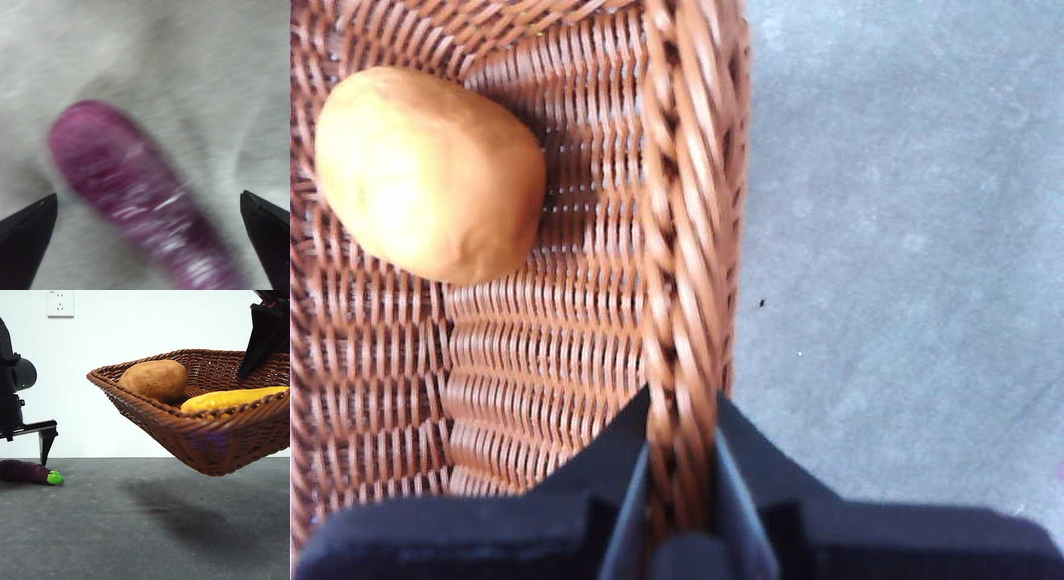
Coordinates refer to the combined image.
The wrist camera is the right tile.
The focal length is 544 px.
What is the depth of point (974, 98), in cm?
29.3
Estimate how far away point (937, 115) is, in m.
0.297
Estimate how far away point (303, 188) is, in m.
0.194
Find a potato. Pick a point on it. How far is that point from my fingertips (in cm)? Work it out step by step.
Where the fingertips would meet: pixel (686, 393), depth: about 13.4 cm
Potato: pixel (429, 176), depth: about 14.4 cm
Ahead = object depth - fingertip depth = 14.4 - 13.4 = 1.0 cm
Right of the fingertips: about -6.7 cm
Down from the fingertips: about -5.6 cm
Total distance = sqrt(ahead^2 + right^2 + down^2) = sqrt(1.0^2 + (-6.7)^2 + (-5.6)^2) = 8.8 cm
